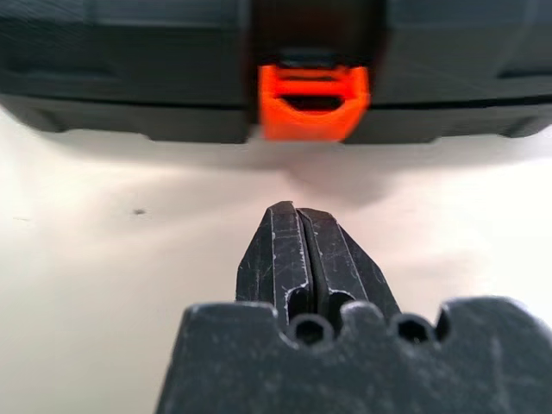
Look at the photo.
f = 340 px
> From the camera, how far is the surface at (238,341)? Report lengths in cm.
Around 4.8 cm
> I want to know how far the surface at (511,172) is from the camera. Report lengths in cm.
Around 12.6 cm
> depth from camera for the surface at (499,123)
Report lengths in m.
Around 0.116 m
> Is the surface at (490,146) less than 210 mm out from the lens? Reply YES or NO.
YES
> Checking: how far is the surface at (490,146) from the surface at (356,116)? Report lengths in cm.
Around 6.9 cm
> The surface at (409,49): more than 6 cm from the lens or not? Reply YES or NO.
YES
